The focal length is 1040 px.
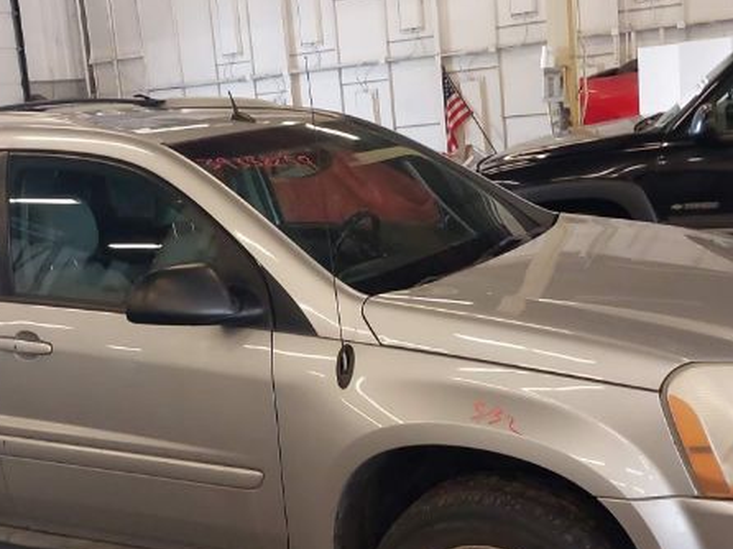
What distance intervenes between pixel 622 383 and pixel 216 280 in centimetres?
101

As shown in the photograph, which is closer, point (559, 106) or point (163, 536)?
point (163, 536)

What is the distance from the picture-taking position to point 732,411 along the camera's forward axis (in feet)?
7.49

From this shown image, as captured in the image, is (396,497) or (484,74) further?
(484,74)

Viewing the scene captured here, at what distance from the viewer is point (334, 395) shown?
257 cm

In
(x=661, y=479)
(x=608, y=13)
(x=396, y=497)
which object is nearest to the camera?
(x=661, y=479)

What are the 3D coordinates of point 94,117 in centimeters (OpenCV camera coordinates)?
(-87, -50, 331)

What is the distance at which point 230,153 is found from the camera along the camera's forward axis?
10.2ft

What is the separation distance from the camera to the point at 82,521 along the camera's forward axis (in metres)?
3.08

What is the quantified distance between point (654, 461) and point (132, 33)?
15231 millimetres

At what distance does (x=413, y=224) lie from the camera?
322cm

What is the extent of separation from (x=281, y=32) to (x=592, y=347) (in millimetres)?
12739

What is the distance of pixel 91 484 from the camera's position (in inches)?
118

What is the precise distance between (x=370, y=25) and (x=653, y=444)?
12170mm

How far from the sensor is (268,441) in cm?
269

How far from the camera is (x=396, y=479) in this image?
2697 millimetres

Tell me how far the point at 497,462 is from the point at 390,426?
27 centimetres

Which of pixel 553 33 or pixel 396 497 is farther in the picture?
pixel 553 33

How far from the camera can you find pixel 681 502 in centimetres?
226

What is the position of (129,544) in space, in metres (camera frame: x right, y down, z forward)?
(-0.70, 0.79, 3.03)

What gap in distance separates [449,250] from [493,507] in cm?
90

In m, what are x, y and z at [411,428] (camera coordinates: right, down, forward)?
(0.10, 0.36, 2.47)

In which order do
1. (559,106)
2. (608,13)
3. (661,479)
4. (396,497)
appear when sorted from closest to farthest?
1. (661,479)
2. (396,497)
3. (559,106)
4. (608,13)
